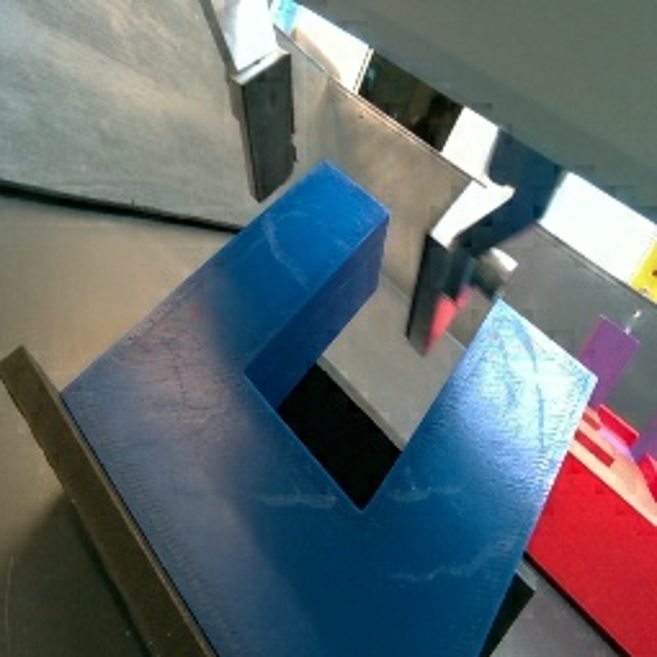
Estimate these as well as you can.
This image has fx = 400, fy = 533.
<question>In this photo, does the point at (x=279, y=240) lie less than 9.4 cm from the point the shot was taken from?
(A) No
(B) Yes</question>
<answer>(A) No</answer>
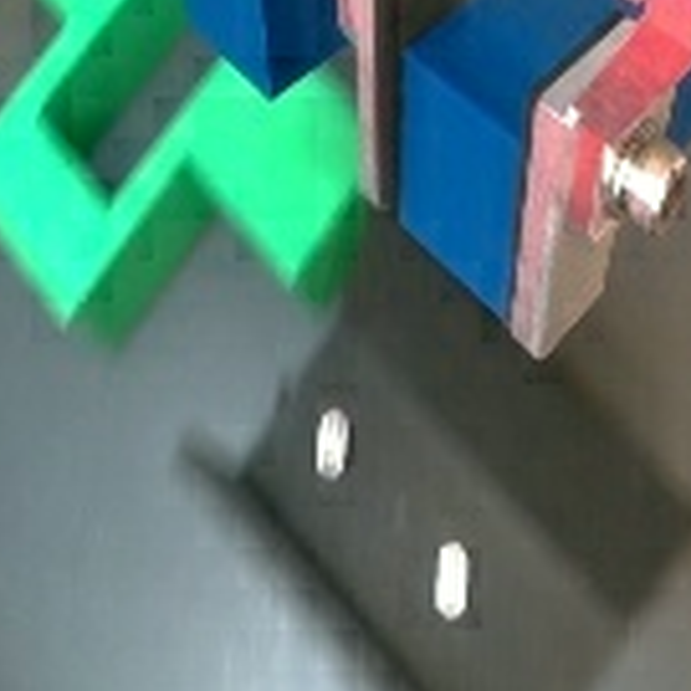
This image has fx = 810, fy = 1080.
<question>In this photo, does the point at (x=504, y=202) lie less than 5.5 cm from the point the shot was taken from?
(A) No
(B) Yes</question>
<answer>(A) No</answer>
